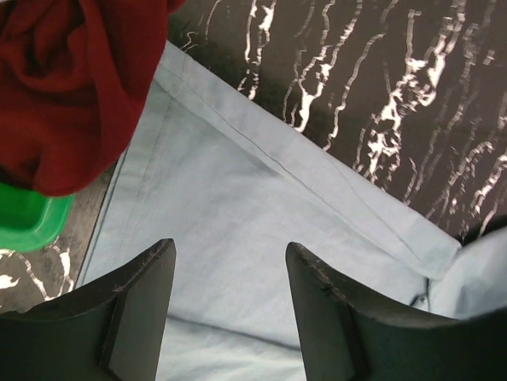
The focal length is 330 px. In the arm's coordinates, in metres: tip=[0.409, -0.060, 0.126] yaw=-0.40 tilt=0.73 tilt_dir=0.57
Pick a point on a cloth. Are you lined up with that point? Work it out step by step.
Cloth: pixel (56, 77)
Going straight down, the gripper lands at: (164, 196)
Gap right in the picture ≈ -0.062 m
Gap up in the picture ≈ 0.074 m
Picture right, in the arm's axes = (cos(yaw), sin(yaw)) = (cos(-0.40), sin(-0.40)) = (0.921, -0.389)
Picture up, in the arm's axes = (-sin(yaw), cos(yaw)) = (0.389, 0.921)
Move = gap right * picture right + gap up * picture up = -0.062 * (0.921, -0.389) + 0.074 * (0.389, 0.921) = (-0.028, 0.092) m
New position = tip + move = (0.409, -0.060) + (-0.028, 0.092) = (0.381, 0.032) m
Distance to move = sqrt((-0.028)^2 + 0.092^2) = 0.096 m
Lined up (within 0.02 m)? 0.096 >= 0.02, so no
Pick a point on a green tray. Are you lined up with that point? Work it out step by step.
Green tray: pixel (7, 217)
Going straight down, the gripper lands at: (164, 196)
Gap right in the picture ≈ -0.090 m
Gap up in the picture ≈ 0.011 m (as if seen from straight overhead; perspective puts the point's pixel below the landing spot)
Picture right, in the arm's axes = (cos(yaw), sin(yaw)) = (cos(-0.40), sin(-0.40)) = (0.921, -0.389)
Picture up, in the arm's axes = (-sin(yaw), cos(yaw)) = (0.389, 0.921)
Move = gap right * picture right + gap up * picture up = -0.090 * (0.921, -0.389) + 0.011 * (0.389, 0.921) = (-0.079, 0.045) m
New position = tip + move = (0.409, -0.060) + (-0.079, 0.045) = (0.330, -0.015) m
Distance to move = sqrt((-0.079)^2 + 0.045^2) = 0.091 m
Lined up (within 0.02 m)? 0.091 >= 0.02, so no
